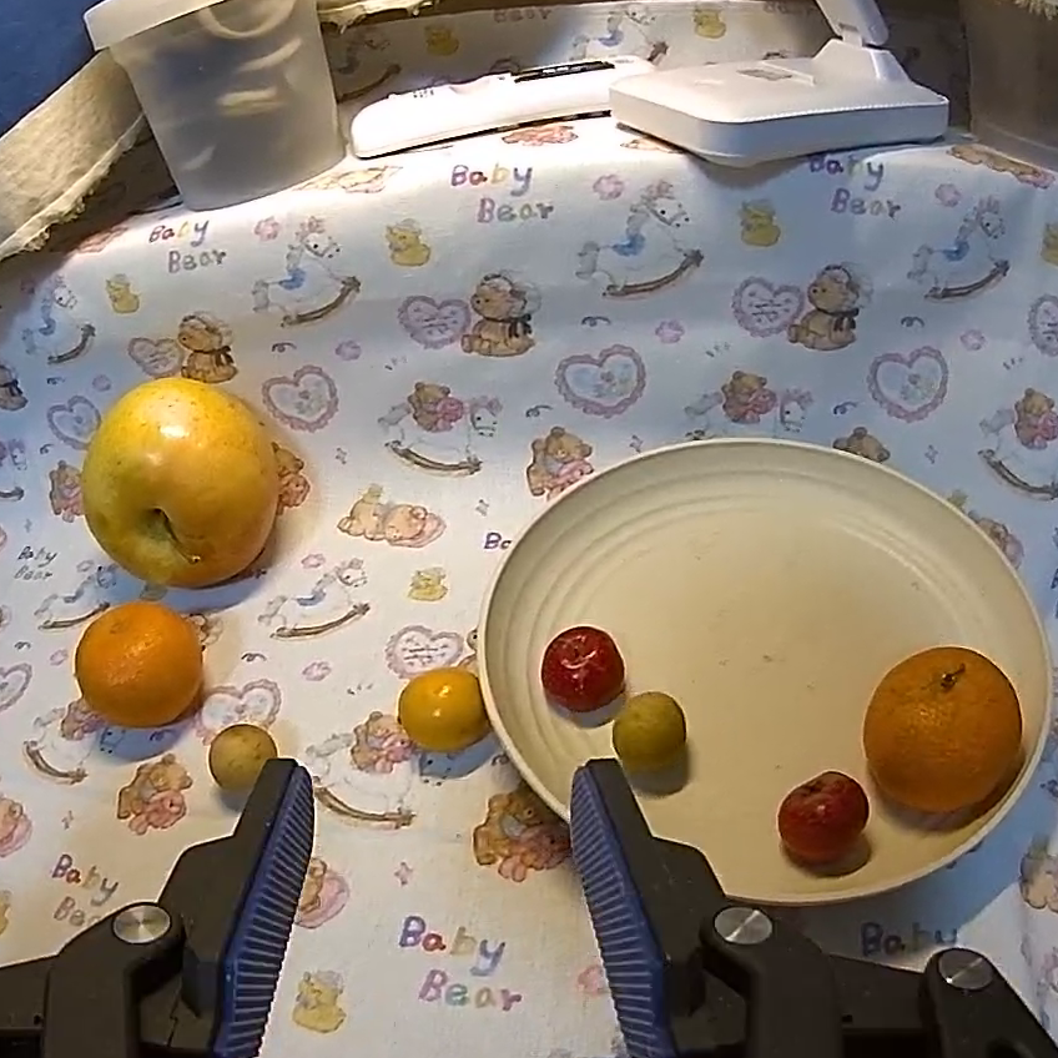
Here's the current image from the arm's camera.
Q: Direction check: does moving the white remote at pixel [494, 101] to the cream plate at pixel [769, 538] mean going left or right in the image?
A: right
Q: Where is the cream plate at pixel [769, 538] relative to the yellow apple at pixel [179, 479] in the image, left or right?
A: right
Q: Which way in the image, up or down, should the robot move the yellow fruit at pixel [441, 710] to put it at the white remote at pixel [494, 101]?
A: up
